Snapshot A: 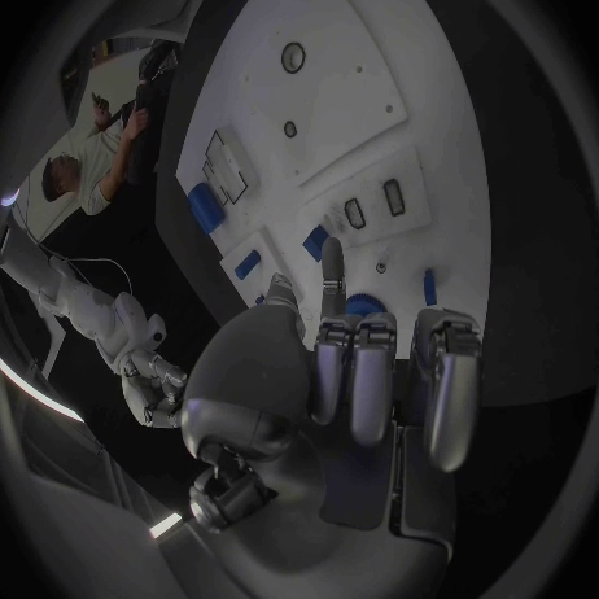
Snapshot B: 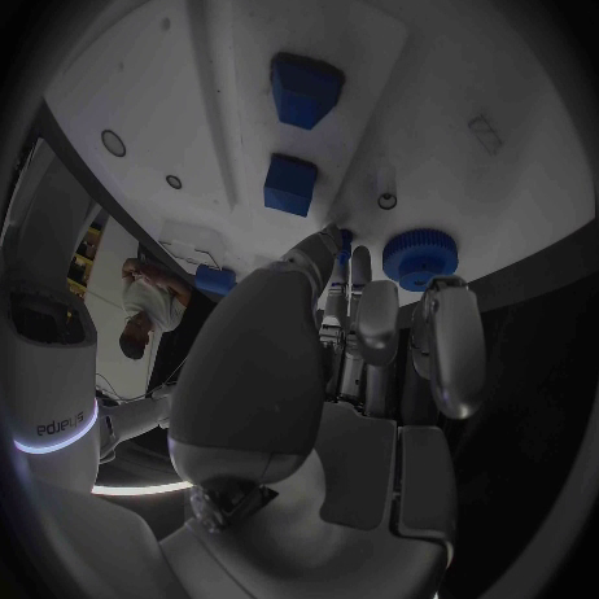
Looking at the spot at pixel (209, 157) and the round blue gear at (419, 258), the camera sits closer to the spot at pixel (209, 157).
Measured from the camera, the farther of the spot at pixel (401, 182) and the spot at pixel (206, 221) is the spot at pixel (206, 221).
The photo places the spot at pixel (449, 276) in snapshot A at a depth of 13.1 cm.
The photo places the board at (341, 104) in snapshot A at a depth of 9.8 cm.
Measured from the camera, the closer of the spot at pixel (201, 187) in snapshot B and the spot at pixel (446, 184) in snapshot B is the spot at pixel (446, 184) in snapshot B.
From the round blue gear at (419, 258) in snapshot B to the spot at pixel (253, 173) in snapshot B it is 12.0 cm.
